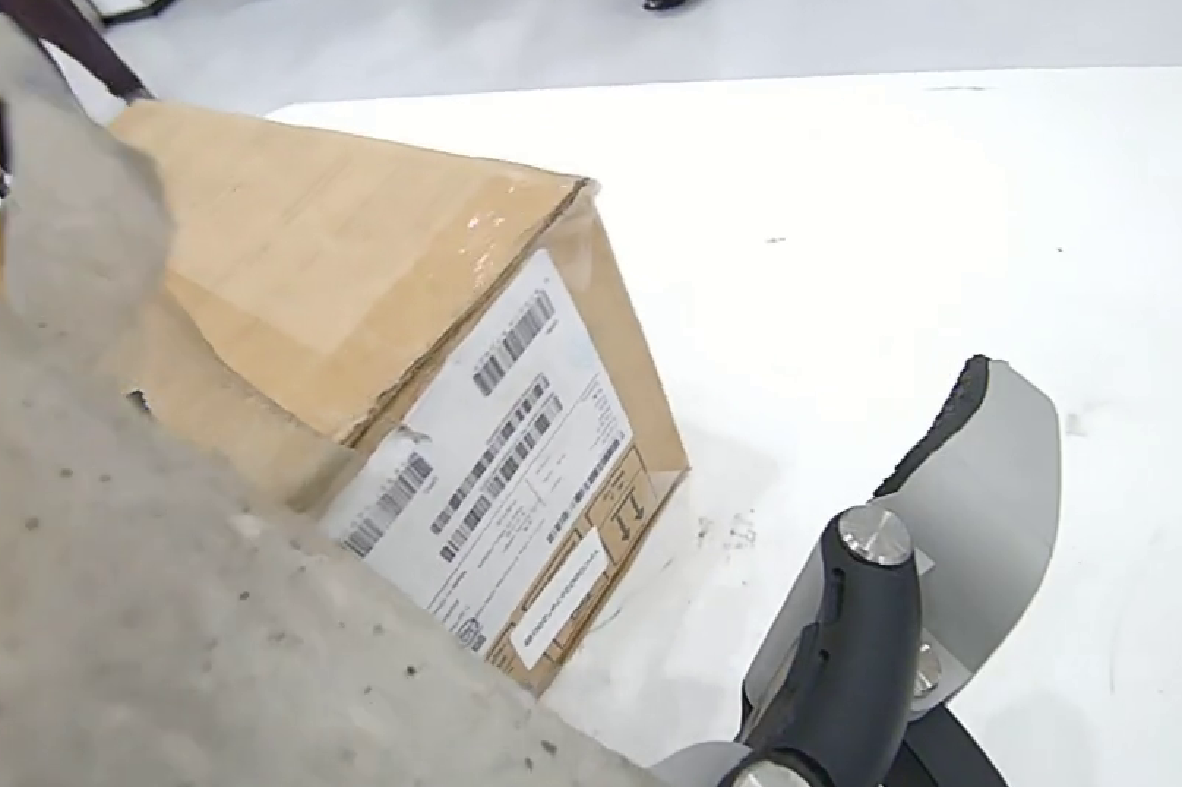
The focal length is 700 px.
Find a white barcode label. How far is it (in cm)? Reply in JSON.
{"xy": [537, 316], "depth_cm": 19.5}
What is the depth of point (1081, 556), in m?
0.229
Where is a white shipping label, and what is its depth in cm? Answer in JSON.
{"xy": [582, 568], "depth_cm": 25.5}
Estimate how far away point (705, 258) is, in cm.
37.9
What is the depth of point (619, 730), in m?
0.247
